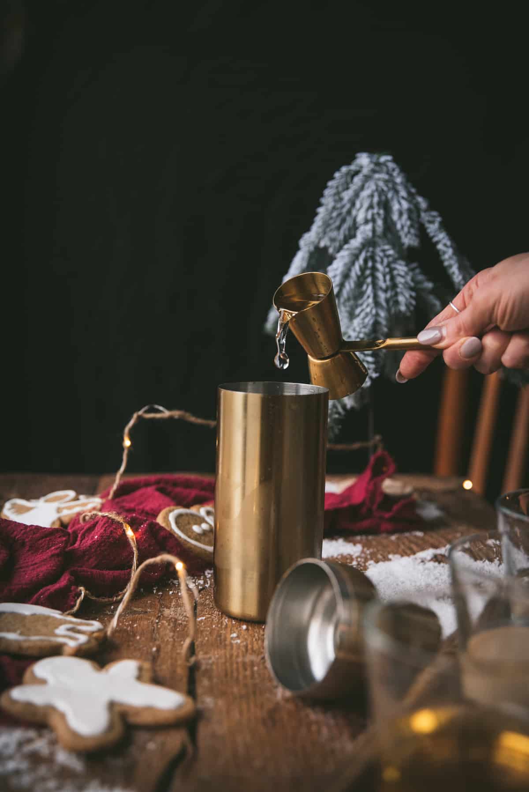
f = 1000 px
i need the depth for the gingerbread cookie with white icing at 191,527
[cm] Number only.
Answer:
84.3
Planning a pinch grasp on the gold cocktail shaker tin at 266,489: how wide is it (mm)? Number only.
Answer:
79
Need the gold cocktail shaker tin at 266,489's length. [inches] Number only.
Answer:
6.8
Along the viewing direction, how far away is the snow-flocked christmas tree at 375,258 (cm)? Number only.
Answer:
100.1
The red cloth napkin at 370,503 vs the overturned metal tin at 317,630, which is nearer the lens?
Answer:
overturned metal tin
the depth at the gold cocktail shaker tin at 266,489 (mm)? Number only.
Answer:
728
